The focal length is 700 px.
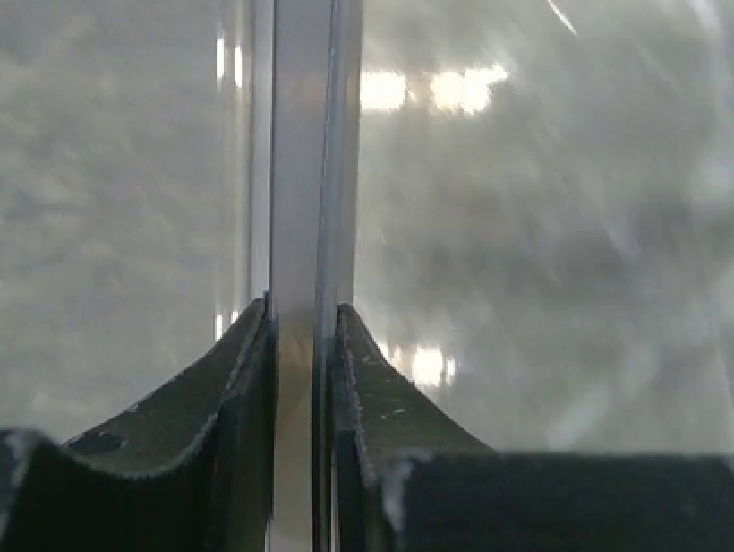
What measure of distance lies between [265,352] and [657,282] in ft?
0.417

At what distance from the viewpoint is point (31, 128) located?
22.8cm

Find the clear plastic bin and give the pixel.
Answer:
(301, 69)

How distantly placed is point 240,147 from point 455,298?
0.080m

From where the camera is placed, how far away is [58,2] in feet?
0.707

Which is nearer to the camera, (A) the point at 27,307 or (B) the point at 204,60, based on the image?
(B) the point at 204,60

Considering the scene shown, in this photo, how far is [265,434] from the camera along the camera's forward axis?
11.6 centimetres

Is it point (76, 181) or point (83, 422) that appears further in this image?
point (83, 422)

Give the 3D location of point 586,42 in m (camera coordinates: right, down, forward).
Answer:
(0.059, -0.063, 0.186)

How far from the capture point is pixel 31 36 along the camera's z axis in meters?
0.220

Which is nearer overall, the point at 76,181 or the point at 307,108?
the point at 307,108

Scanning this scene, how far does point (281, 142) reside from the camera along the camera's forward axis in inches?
8.18

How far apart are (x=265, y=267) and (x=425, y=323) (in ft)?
0.173

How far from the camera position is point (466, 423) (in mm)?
219

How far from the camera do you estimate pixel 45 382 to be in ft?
0.822

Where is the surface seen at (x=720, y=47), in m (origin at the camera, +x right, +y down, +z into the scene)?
(0.091, -0.059, 0.180)

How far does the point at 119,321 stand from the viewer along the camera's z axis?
0.238m

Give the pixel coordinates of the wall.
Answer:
[305,321]

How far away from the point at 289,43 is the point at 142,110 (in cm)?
5.4
